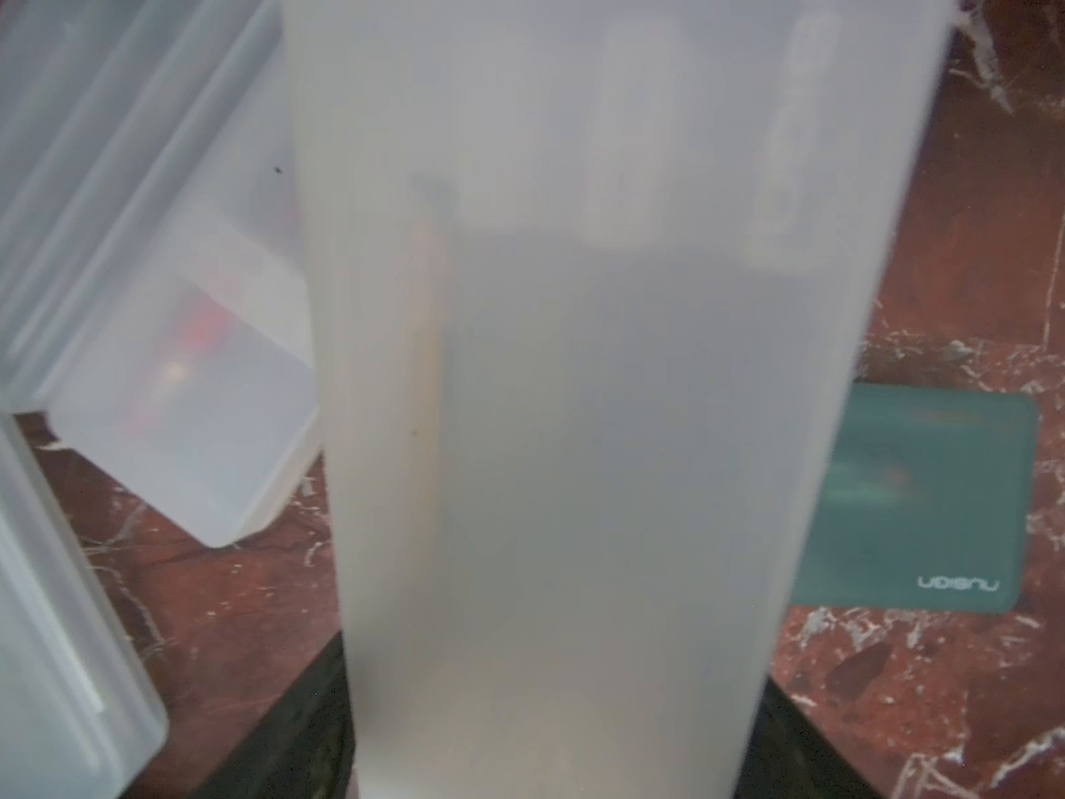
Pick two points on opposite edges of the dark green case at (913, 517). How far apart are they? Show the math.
Actual size ≈ 6.8 cm
Edge pixels: (908, 608), (922, 389)
Size in pixels = √((922 - 908)² + (608 - 389)²) = 219 px
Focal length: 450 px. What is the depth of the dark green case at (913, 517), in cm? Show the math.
Depth = focal length × actual size / size in pixels = 450 × 6.8 / 219 = 14.0 cm
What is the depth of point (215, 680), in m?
0.17
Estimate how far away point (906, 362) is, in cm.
17.1
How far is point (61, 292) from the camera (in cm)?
15.6
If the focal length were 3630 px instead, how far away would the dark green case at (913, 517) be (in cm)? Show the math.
Depth = focal length × actual size / size in pixels = 3630 × 6.8 / 219 = 112.7 cm
